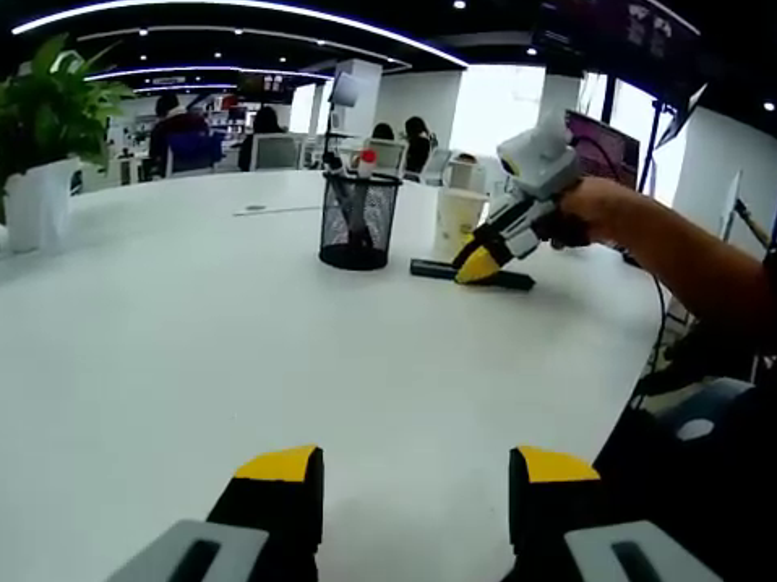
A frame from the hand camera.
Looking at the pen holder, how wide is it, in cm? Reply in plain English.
The physical width of the pen holder comes out to 7.4 cm.
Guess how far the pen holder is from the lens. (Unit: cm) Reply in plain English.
From where the picture was taken, the pen holder is about 33.8 cm away.
